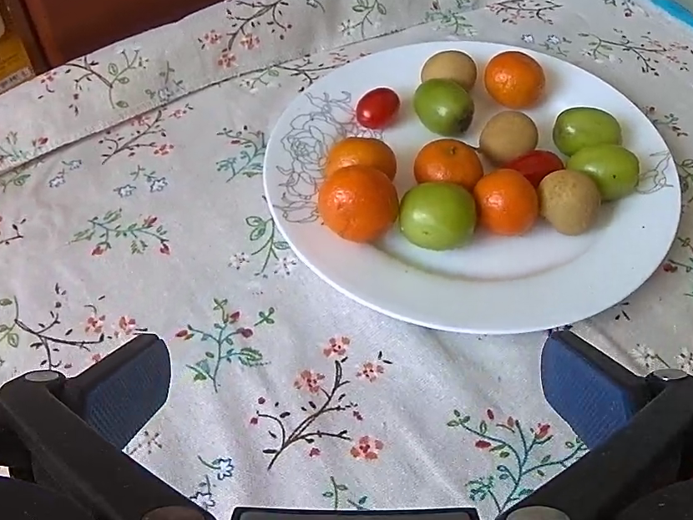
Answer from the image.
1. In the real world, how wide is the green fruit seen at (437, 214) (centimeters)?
3.1 cm.
